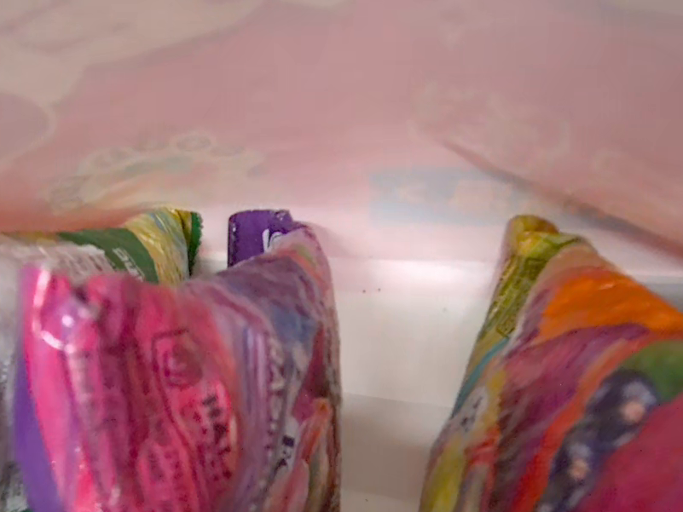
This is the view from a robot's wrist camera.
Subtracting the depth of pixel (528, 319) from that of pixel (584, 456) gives -4.3 centimeters.
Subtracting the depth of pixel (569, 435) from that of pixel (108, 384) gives -3.5 centimeters.
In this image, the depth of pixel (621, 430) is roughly 8.8 centimeters.
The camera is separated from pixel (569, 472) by 9.1 centimeters.
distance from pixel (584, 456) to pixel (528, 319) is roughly 4.6 centimeters
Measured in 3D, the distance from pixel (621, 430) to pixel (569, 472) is 0.9 centimeters.
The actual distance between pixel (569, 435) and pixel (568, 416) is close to 0.4 centimeters.
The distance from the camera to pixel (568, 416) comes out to 10.1 centimeters.
